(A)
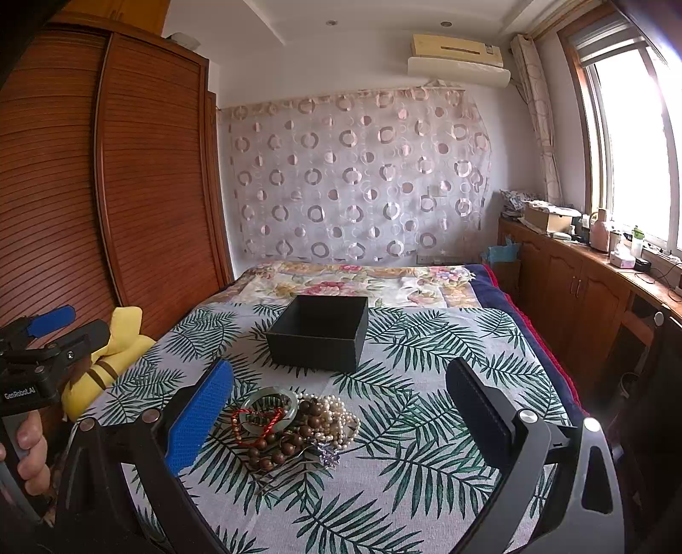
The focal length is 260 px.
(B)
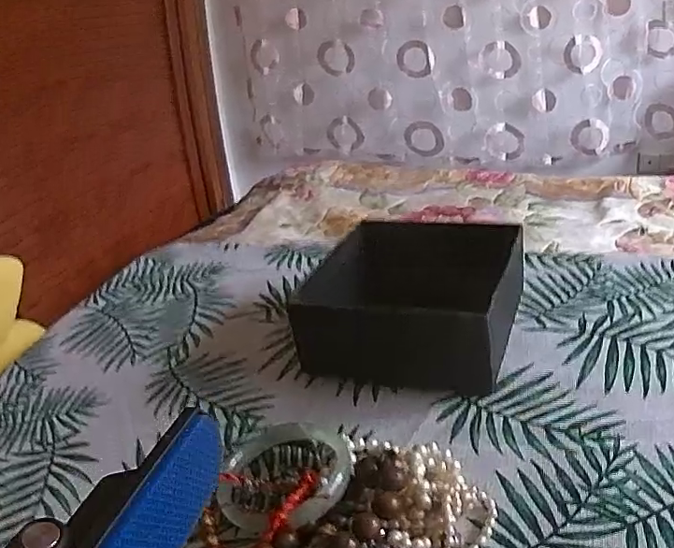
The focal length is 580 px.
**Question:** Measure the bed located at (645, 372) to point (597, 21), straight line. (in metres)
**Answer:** 1.91 m

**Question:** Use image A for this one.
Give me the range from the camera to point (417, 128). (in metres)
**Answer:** 1.77 m

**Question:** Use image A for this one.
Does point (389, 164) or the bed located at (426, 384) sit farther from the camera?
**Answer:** point (389, 164)

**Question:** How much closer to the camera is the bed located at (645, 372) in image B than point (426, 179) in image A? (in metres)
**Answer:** 1.61 m

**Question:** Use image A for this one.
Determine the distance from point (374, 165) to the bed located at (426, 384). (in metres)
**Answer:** 1.99 m

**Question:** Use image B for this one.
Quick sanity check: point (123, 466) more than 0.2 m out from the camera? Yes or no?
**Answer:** yes

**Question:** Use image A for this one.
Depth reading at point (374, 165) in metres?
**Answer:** 1.96 m

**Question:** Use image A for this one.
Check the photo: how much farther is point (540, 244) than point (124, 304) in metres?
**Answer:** 0.58 m

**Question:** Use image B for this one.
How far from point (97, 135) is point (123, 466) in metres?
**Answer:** 1.01 m

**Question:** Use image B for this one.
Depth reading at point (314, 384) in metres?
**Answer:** 0.37 m

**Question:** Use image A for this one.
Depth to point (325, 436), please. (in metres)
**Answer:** 0.24 m

